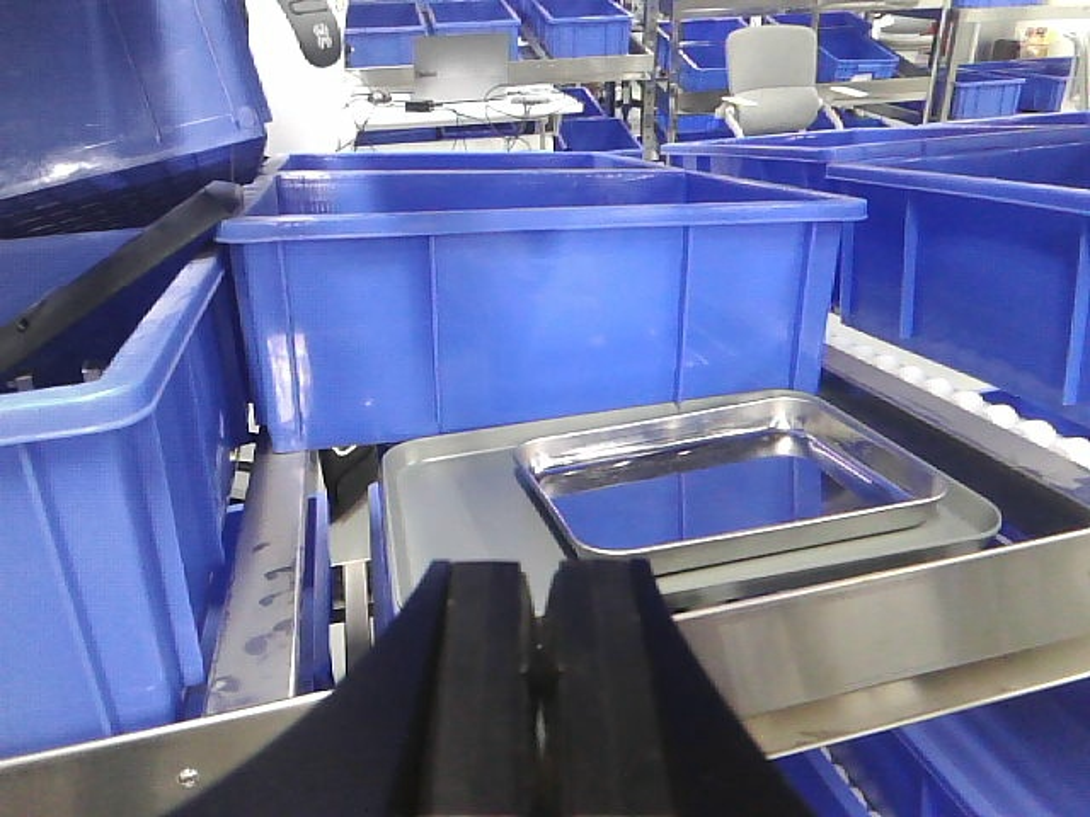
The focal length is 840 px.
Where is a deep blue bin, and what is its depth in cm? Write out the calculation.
Position in the image: (433, 302)
Opposite edges: (242, 314), (831, 265)
Apparent span = sqrt((831 - 242)^2 + (314 - 265)^2) = 591 px
Physical span ≈ 43.9 cm
Distance from the camera = focal length * physical span / apparent span = 840 * 43.9 / 591 = 62.4 cm
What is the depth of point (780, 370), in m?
0.685
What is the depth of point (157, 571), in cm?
35.0
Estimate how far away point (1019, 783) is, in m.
0.823
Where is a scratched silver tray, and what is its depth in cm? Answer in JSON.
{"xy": [755, 451], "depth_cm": 60.4}
